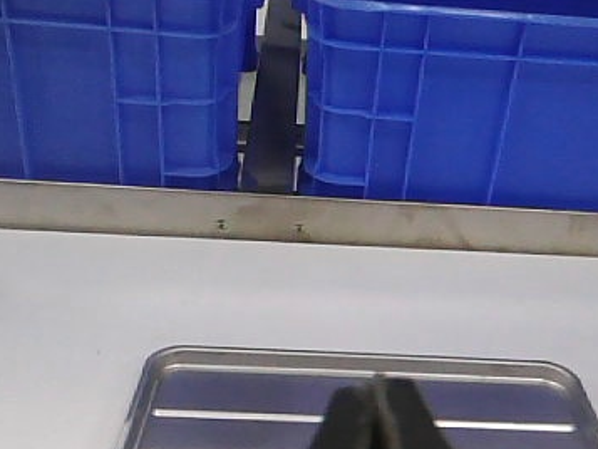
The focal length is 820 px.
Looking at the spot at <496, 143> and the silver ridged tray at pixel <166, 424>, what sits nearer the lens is the silver ridged tray at pixel <166, 424>.
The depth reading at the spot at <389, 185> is 23.7 inches.
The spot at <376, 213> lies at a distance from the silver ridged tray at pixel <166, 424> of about 9.7 inches.
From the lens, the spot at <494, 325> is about 20.3 inches away.
